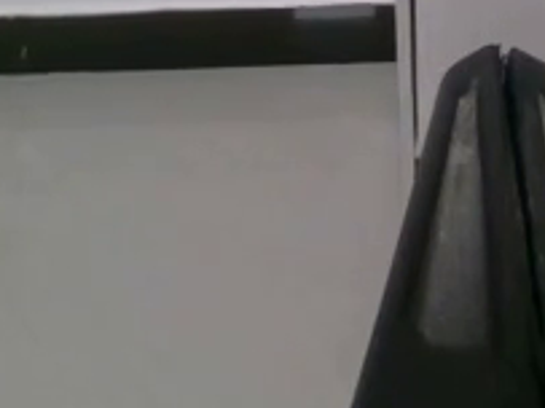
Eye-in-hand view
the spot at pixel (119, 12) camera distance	28.0 inches
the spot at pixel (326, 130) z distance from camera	26.9 inches
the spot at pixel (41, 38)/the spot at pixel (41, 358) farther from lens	the spot at pixel (41, 38)
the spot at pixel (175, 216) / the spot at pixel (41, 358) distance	5.1 inches
